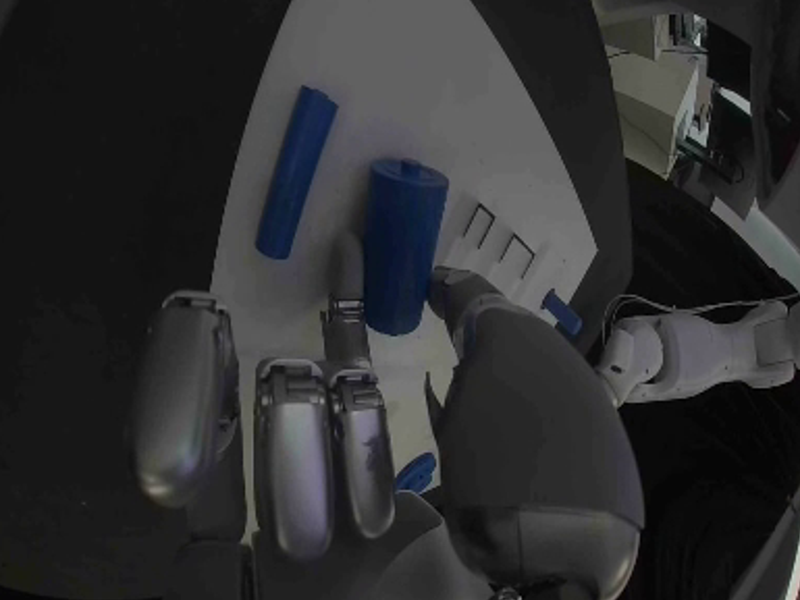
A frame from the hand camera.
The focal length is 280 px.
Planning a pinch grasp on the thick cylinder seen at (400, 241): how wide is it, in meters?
0.030 meters
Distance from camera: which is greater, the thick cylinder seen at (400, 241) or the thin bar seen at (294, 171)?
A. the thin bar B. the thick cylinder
B
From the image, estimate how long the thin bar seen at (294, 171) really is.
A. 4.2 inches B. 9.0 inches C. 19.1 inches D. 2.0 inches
D
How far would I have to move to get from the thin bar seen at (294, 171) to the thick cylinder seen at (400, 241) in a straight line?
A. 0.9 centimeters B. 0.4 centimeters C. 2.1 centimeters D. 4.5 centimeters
D
